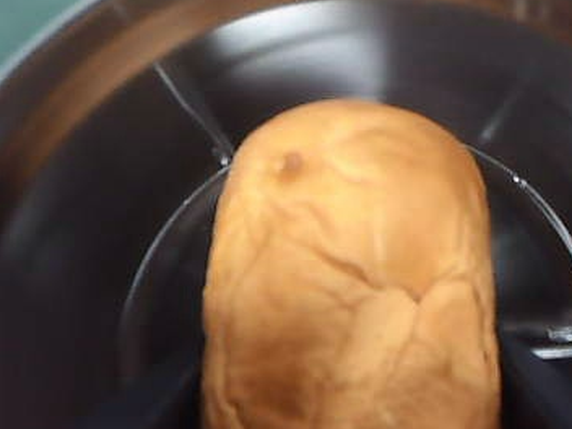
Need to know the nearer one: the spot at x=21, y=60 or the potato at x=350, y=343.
the potato at x=350, y=343
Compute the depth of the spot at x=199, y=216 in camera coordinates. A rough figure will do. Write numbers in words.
sixteen centimetres
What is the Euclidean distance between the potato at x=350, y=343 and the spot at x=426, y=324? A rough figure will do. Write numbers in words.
one centimetre
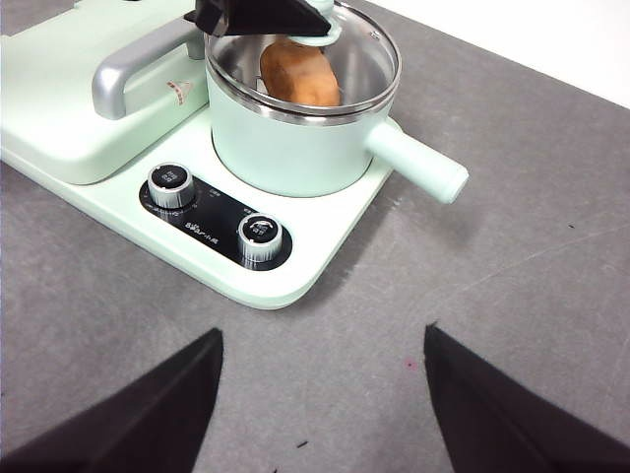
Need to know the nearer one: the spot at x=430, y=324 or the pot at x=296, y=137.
the pot at x=296, y=137
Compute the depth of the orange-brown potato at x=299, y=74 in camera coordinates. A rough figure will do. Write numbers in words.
thirty-five centimetres
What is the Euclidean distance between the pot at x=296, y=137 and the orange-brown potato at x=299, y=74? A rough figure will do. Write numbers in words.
six centimetres
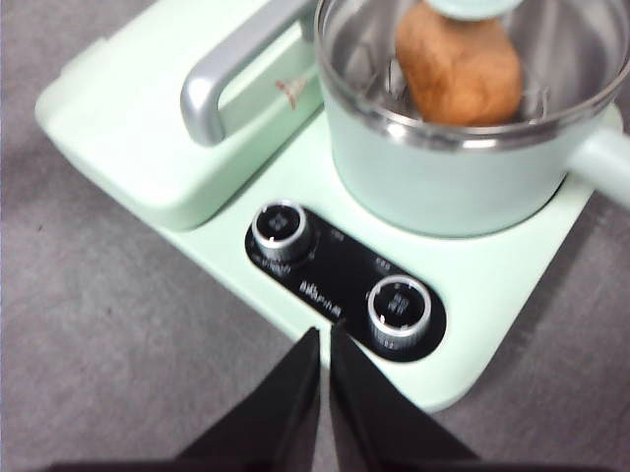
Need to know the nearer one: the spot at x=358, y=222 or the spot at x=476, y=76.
the spot at x=476, y=76
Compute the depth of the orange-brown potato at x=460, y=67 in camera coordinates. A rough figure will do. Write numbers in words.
twenty-three centimetres
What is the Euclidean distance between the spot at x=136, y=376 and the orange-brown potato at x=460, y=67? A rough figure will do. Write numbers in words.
twenty-eight centimetres
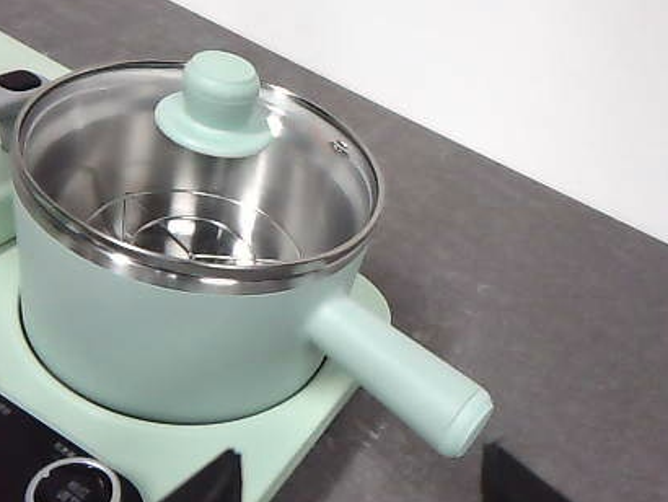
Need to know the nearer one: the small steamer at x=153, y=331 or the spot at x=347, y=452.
the small steamer at x=153, y=331
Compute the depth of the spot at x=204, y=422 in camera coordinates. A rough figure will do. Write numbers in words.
thirty-three centimetres
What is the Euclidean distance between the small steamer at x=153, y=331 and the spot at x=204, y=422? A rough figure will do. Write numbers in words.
six centimetres
